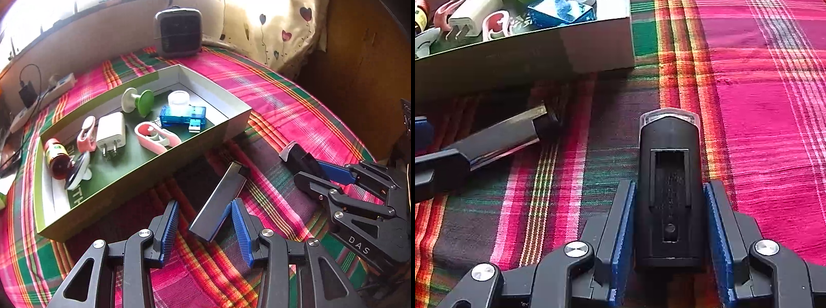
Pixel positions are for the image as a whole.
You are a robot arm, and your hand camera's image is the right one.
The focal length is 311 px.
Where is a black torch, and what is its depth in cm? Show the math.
Pixel: (669, 192)
Opposite edges: (637, 188), (702, 188)
Span in pixels = 702 - 637 = 65 px
Actual span ~ 2.4 cm
Distance = focal length * actual span / span in pixels = 311 * 2.4 / 65 = 11.5 cm
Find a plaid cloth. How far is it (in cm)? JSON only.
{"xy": [796, 76], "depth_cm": 17.1}
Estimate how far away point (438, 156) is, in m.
0.11
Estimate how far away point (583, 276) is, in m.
0.07
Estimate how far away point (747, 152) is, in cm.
14.1
